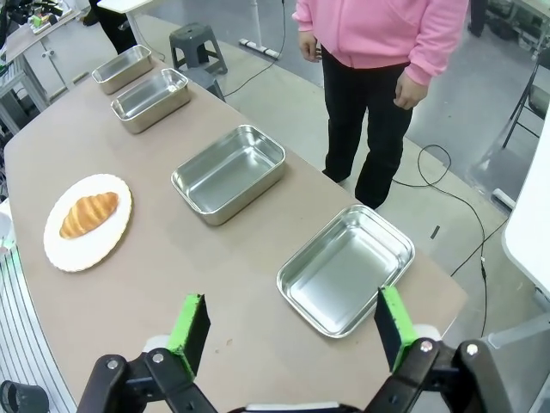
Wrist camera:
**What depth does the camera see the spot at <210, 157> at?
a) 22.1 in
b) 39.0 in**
a

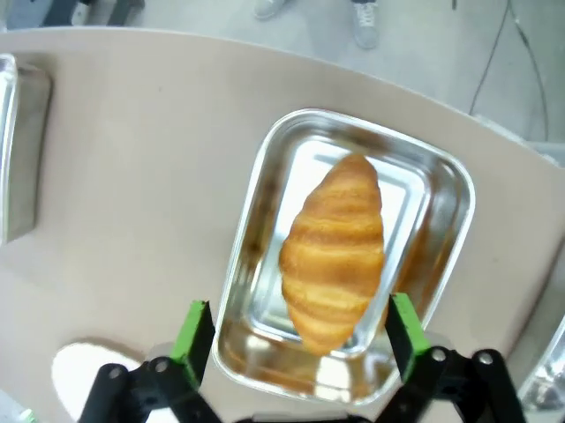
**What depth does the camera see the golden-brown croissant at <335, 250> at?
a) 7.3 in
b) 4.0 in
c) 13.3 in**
a

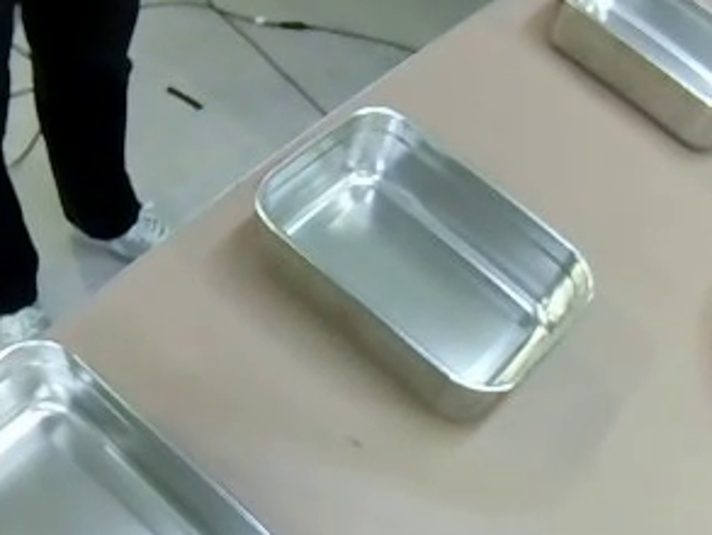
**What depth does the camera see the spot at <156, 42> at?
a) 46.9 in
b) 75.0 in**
b

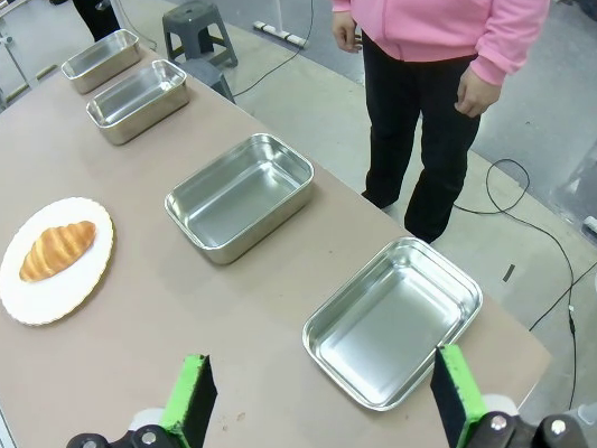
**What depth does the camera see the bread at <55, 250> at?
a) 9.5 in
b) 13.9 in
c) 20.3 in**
c

